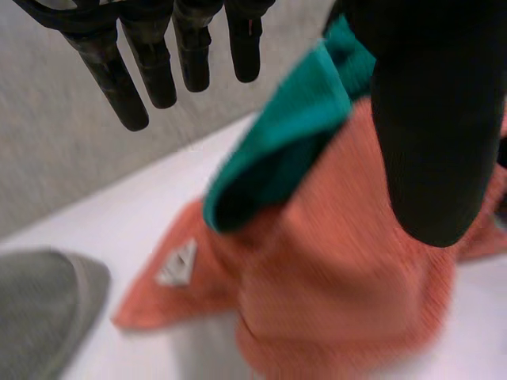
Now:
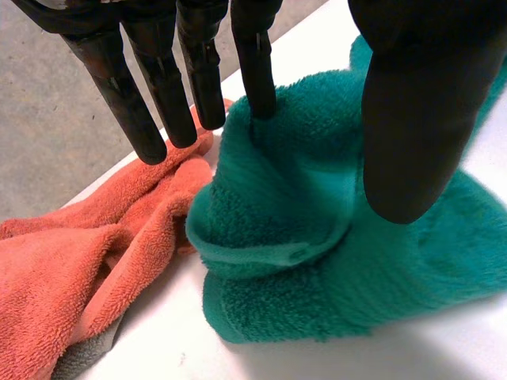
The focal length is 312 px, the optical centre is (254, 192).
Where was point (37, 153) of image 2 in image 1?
[10, 173]
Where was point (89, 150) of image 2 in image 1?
[64, 179]
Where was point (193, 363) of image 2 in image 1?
out of view
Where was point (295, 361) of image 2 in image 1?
out of view
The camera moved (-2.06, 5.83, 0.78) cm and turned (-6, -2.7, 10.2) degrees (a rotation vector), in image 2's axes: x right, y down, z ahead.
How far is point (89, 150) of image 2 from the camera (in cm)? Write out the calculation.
Same point in image 1: (64, 179)
Lens distortion: small
Corrected for the turn = (64, 179) rotated by (6, 2.7, -10.2) degrees = (81, 179)
Disparity in y = 179 - 150 = 29 px
Pixels from centre = 179 - 192 = -13 px
Depth = (focal length * move down - pixels from centre * move ahead) / disparity = (312 * 5.83 - (-13) * 0.78) / 29 = (1818.96 - (-10.14)) / 29 = 1829.1 / 29 = 63.1 cm
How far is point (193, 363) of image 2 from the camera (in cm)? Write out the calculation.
Same point in image 1: out of view, so can't triangulate
Depth by eye: about 18.0 cm
